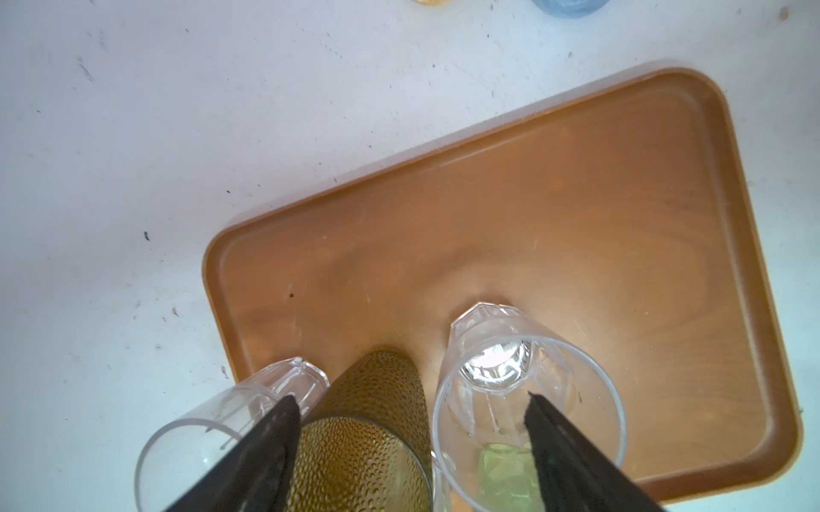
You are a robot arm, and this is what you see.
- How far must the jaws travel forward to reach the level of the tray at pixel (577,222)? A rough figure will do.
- Approximately 0.13 metres.
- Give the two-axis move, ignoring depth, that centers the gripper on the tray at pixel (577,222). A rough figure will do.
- Right: 0.12 metres, then up: 0.01 metres.
